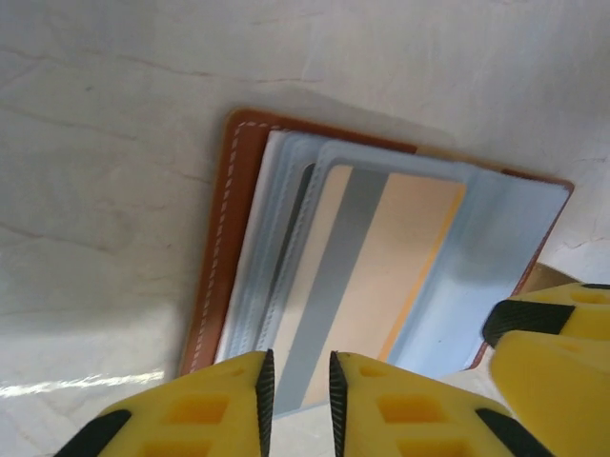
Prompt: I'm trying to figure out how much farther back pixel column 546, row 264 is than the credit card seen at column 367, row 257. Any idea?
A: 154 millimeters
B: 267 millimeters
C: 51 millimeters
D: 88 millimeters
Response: D

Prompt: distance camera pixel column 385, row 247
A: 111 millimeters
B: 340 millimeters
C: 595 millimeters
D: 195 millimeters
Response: A

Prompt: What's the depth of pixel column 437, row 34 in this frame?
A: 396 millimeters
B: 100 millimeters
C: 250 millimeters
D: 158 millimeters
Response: B

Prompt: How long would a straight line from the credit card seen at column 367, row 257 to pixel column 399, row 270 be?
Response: 17 millimeters.

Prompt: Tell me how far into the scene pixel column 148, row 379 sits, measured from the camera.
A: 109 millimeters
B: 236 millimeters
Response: A

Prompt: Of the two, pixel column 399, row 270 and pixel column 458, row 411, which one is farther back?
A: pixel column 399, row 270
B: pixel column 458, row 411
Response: A

